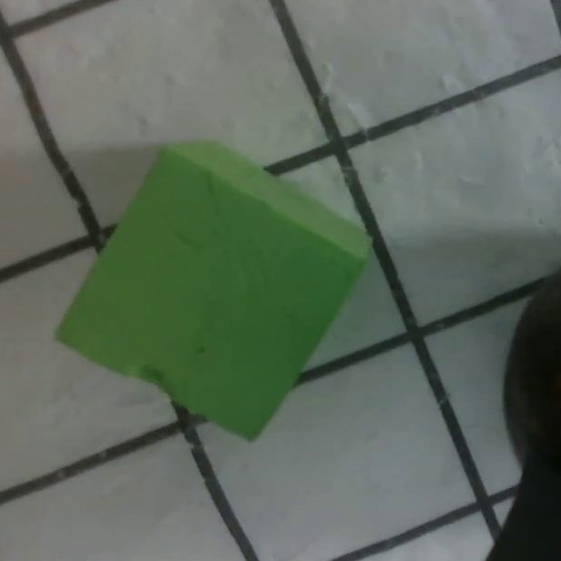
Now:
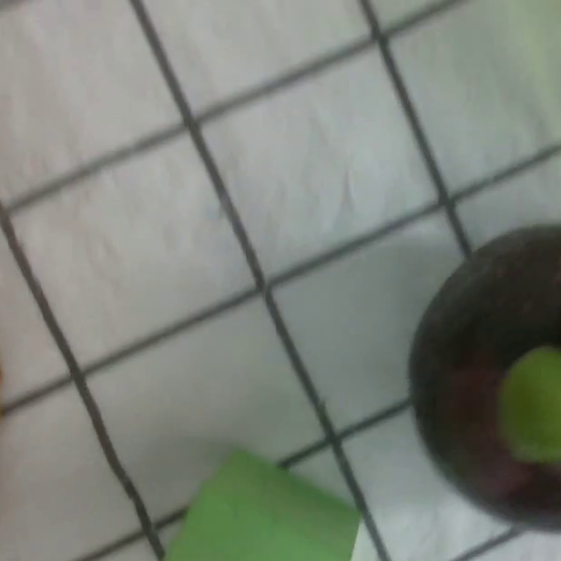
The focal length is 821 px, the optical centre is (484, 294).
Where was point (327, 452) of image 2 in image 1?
[329, 159]
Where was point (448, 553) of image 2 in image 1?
[475, 300]
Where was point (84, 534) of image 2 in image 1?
[13, 243]
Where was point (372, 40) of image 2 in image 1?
out of view
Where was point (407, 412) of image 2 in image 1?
[435, 115]
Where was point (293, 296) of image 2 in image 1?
out of view
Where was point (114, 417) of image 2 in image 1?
[51, 91]
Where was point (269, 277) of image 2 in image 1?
out of view
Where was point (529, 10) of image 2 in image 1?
out of view
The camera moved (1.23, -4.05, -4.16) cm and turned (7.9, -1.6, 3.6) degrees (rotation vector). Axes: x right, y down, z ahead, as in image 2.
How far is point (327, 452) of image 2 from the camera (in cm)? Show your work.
In image 1: (329, 159)
Lens distortion: small
Without the rotation = (329, 159) rotated by (-7.9, 1.6, -3.6) degrees = (350, 283)
Disparity in y = 283 - 452 = -169 px
Pixels from centre = 283 - 294 = -11 px
Depth = (focal length × move down - pixels from centre × move ahead) / disparity = (821 × (-4.05) - (-11) × (-4.16)) / (-169) = (-3325.05 - 45.76) / (-169) = -3370.81 / (-169) = 19.9 cm
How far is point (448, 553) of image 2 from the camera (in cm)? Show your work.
In image 1: (475, 300)
Lens distortion: small
Without the rotation = (475, 300) rotated by (-7.9, 1.6, -3.6) degrees = (502, 414)
Disparity in y = 414 - 553 = -139 px
Pixels from centre = 414 - 294 = 120 px
Depth = (focal length × move down - pixels from centre × move ahead) / disparity = (821 × (-4.05) - 120 × (-4.16)) / (-139) = (-3325.05 - (-499.2)) / (-139) = -2825.85 / (-139) = 20.3 cm
